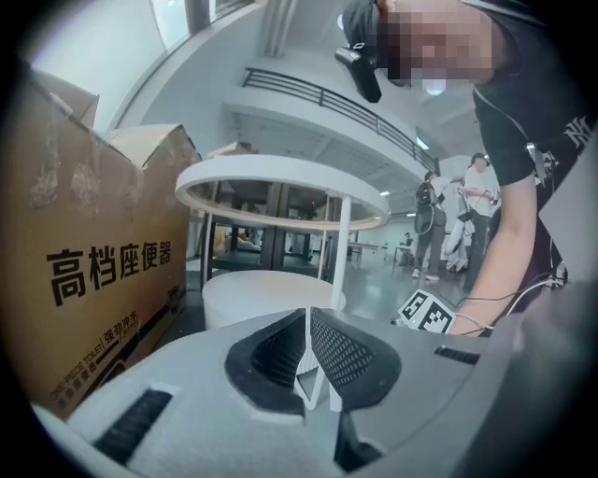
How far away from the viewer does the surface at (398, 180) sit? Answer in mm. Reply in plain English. The depth of the surface at (398, 180) is 3754 mm.
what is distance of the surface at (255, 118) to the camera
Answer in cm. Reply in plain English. In camera coordinates, the surface at (255, 118) has a depth of 228.1 cm.
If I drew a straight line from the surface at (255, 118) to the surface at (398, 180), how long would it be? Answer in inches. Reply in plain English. The direct distance between the surface at (255, 118) and the surface at (398, 180) works out to 167.3 in.
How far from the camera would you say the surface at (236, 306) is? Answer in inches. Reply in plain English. The estimated depth of the surface at (236, 306) from the camera is 11.1 in.
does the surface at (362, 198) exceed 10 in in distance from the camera No.
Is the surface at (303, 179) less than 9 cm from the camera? No.
